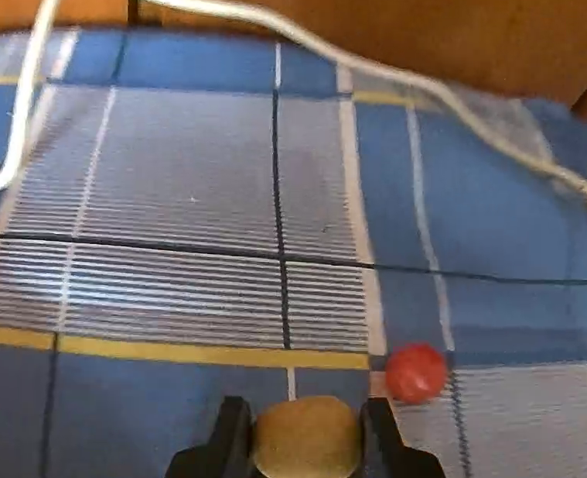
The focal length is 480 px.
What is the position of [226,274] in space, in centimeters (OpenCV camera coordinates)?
(-2.9, 1.5, 20.5)

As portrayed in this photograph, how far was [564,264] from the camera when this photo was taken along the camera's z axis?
0.249 metres

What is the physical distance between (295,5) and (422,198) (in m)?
0.164

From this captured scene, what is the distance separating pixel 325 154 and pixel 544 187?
136mm

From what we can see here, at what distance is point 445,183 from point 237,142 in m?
0.118

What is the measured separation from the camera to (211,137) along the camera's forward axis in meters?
0.246

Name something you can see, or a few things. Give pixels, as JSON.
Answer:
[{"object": "white power cable", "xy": [20, 117]}]

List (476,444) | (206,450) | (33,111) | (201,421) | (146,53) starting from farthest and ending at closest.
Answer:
(146,53), (33,111), (476,444), (201,421), (206,450)

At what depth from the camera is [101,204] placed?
0.208 metres

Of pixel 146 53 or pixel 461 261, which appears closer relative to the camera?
pixel 461 261

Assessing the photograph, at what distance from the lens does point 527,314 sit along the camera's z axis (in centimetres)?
23.5

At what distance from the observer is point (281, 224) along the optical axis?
0.227m

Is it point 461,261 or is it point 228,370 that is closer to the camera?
point 228,370

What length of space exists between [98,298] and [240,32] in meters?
0.201

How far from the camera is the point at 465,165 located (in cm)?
26.1

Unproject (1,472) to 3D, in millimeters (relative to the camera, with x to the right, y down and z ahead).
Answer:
(-107, 82, 134)

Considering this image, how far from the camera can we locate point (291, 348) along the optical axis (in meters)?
0.193

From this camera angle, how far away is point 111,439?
0.154 metres
